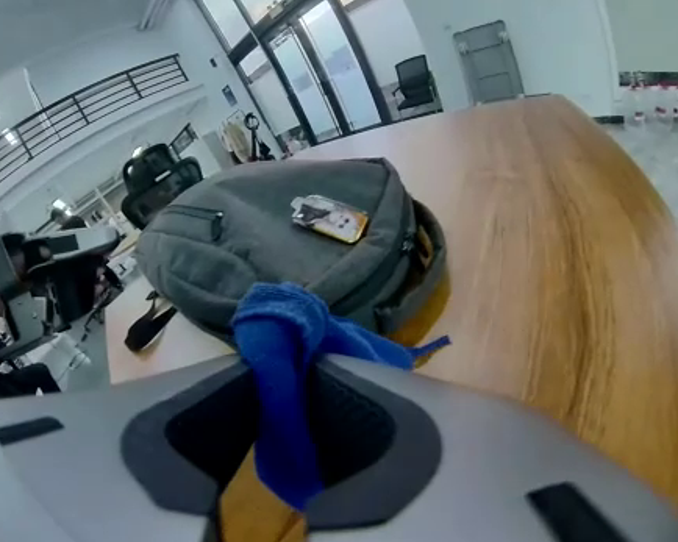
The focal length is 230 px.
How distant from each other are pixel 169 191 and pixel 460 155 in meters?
1.27

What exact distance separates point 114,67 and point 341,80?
497.7 centimetres

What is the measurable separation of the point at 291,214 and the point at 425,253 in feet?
0.45

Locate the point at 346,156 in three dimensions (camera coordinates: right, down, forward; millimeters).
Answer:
(31, -334, 654)

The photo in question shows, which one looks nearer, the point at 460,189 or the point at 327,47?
the point at 460,189

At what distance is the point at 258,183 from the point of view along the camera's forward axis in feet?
0.85

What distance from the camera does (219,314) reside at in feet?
0.58

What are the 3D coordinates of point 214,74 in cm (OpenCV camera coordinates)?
(-251.7, -432.2, 358.1)

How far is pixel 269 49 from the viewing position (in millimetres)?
3176

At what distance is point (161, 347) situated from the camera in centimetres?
29.1

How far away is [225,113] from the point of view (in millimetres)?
4292

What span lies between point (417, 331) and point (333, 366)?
0.12 m

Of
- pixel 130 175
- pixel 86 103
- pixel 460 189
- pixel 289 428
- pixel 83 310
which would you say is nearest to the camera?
pixel 289 428

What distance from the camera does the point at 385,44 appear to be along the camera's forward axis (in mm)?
2618

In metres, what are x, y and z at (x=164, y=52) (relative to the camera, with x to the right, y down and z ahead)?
(-3.863, -5.211, 3.118)

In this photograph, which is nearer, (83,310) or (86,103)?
(83,310)

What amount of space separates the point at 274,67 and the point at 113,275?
16.020 feet

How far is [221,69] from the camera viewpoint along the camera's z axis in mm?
3452

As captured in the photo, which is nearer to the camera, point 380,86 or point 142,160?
point 142,160

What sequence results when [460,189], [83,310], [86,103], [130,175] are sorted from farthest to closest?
1. [86,103]
2. [130,175]
3. [460,189]
4. [83,310]

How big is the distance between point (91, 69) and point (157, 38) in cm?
188.0

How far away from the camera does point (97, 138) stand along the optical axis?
8.190 feet

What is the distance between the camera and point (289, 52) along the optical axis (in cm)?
314.1
